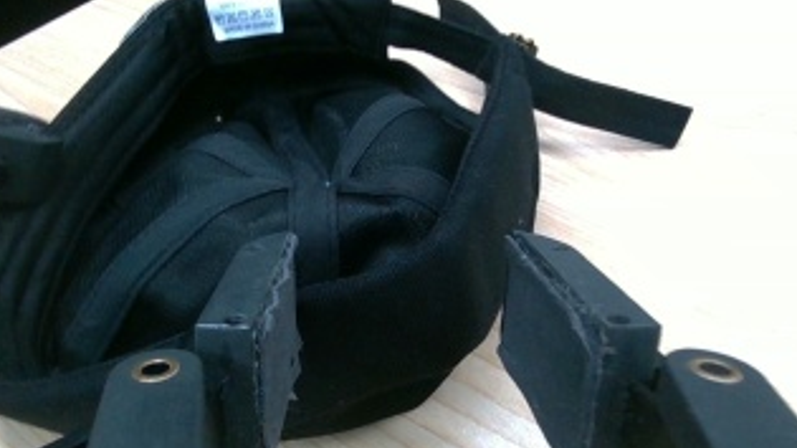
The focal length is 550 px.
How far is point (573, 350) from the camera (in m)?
0.08
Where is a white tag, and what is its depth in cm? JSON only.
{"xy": [244, 6], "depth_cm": 20.9}
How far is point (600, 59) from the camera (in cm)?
26.0
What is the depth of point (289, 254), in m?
0.10
